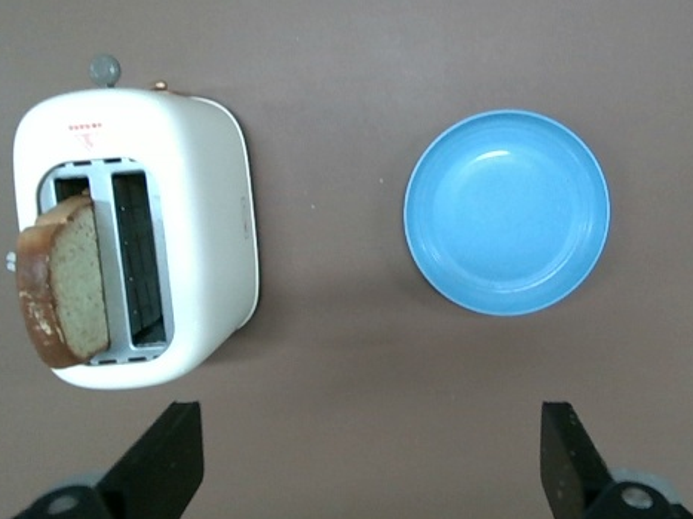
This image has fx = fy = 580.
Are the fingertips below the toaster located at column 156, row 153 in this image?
Yes.
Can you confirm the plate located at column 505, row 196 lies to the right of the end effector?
Yes.
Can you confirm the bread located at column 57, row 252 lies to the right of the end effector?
No.
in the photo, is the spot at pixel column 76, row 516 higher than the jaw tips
No.
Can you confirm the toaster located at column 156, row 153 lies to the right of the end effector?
No.
